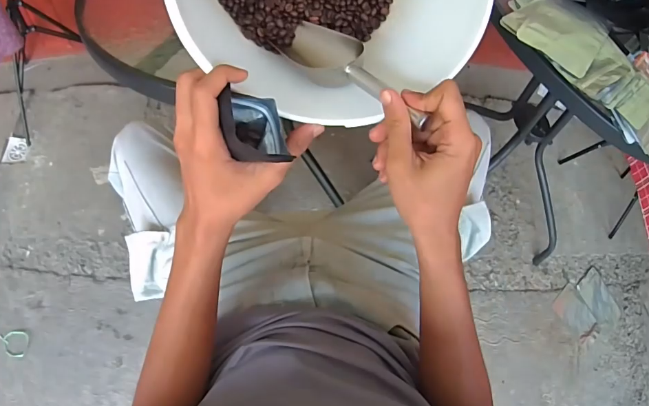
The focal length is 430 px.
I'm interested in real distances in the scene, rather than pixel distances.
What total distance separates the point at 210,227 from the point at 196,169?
2.02 inches

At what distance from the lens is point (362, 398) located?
0.332 m

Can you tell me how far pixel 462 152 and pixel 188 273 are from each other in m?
0.233

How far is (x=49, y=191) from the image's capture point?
41.44 inches

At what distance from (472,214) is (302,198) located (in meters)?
0.634

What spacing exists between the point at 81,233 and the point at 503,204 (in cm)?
123.4

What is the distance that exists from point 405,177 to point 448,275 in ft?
0.285

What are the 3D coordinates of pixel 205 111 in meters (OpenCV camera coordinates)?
(-0.079, -0.062, 0.275)

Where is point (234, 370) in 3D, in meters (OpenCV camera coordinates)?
(-0.076, 0.150, 0.352)

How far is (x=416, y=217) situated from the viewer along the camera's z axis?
306 mm

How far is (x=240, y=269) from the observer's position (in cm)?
47.0

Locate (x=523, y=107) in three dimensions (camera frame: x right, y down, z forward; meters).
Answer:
(0.489, -0.225, 0.928)

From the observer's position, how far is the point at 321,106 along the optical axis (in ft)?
1.121

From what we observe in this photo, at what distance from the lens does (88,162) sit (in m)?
1.120

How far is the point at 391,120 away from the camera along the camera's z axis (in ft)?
0.995

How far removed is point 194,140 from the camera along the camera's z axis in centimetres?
28.8

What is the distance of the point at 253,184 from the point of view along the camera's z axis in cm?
32.2

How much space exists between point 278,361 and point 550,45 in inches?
21.43
